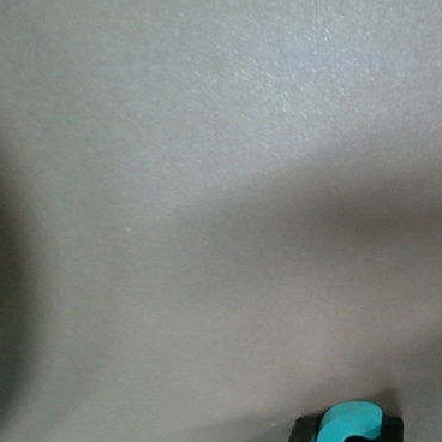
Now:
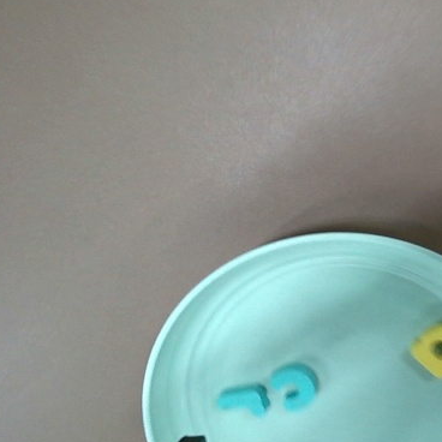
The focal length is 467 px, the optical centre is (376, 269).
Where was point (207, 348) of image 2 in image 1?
out of view
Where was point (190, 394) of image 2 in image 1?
out of view
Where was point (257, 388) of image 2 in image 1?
out of view
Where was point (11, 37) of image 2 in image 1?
out of view
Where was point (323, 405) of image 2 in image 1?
out of view
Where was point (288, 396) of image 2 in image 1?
out of view
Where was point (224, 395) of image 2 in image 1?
out of view
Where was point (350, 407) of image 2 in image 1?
out of view
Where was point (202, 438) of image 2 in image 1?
on the gripper
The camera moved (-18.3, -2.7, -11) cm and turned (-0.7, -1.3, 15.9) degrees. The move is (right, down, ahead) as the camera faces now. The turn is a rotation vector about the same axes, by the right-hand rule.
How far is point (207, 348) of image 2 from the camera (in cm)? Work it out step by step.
Same point in image 1: out of view, so can't triangulate
Depth ≈ 23.1 cm
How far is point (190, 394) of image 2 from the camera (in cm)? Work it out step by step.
Same point in image 1: out of view, so can't triangulate
Depth ≈ 23.6 cm
